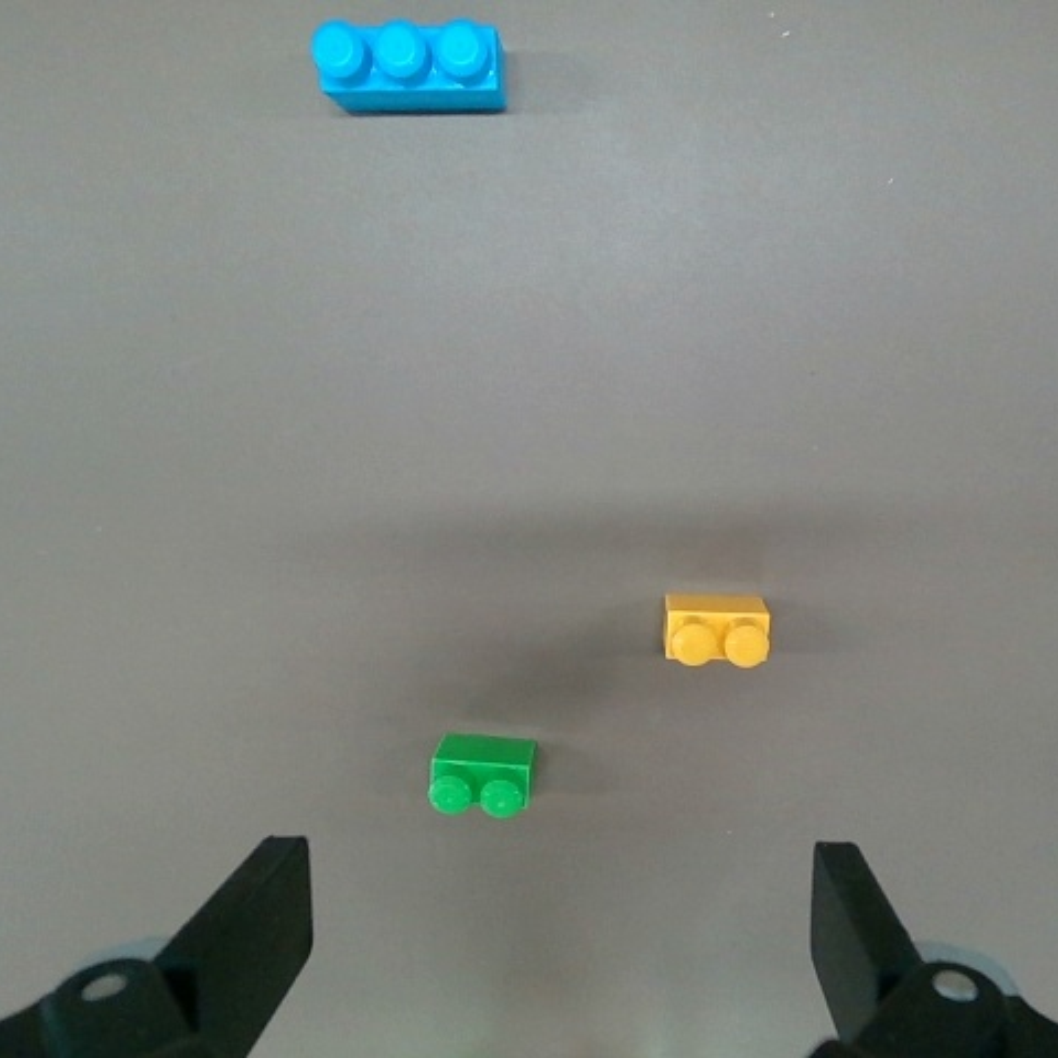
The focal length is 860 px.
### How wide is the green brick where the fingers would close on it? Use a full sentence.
The breadth of the green brick is about 4.4cm.

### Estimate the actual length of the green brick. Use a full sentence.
The longest side of the green brick is approximately 6.4cm.

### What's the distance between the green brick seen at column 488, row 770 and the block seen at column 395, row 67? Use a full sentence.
The 3D distance between the green brick seen at column 488, row 770 and the block seen at column 395, row 67 comes to 40.7cm.

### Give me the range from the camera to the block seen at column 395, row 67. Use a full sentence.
The distance between the camera and the block seen at column 395, row 67 comes out to 44.4cm.

